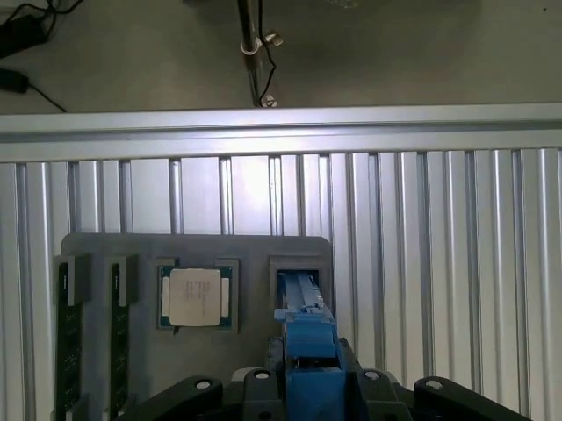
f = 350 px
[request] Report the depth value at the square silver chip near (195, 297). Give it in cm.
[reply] It's about 25.0 cm away.
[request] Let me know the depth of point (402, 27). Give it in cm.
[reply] It's about 114.0 cm away.
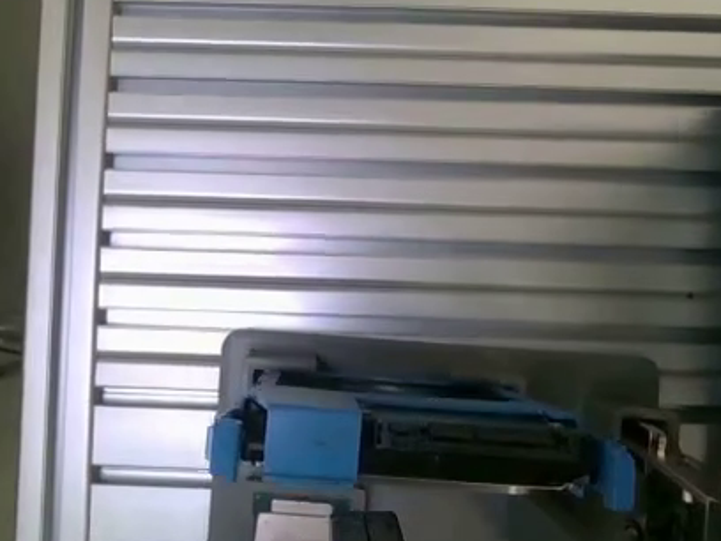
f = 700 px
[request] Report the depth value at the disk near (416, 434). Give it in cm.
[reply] It's about 19.5 cm away.
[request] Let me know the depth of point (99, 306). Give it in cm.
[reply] It's about 34.5 cm away.
